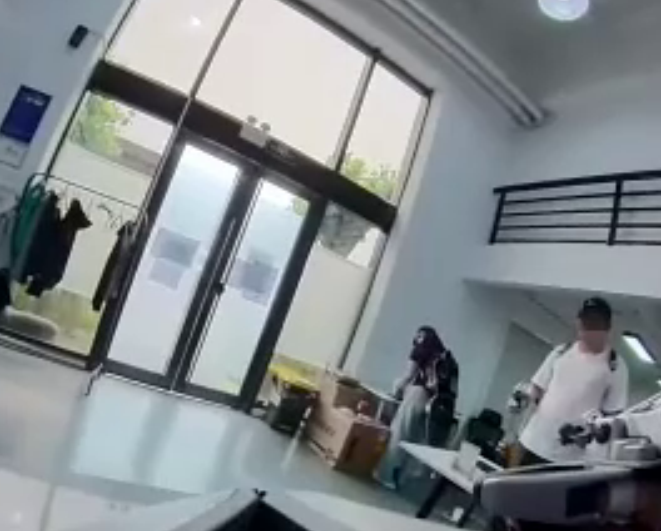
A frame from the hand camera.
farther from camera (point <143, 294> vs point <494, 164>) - point <494, 164>
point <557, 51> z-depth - 4.50 m
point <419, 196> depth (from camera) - 4.31 m
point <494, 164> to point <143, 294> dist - 4.56 m
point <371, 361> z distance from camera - 4.02 m
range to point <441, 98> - 4.55 m
